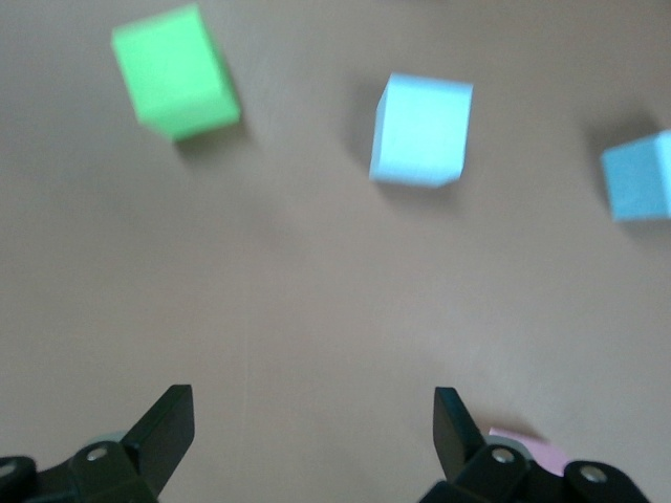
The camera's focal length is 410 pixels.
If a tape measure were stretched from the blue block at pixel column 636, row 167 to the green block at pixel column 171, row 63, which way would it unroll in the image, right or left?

Left

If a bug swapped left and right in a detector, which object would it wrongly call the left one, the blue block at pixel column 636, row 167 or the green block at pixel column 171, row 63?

The blue block

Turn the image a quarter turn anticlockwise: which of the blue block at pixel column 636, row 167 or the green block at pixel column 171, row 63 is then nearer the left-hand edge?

The green block

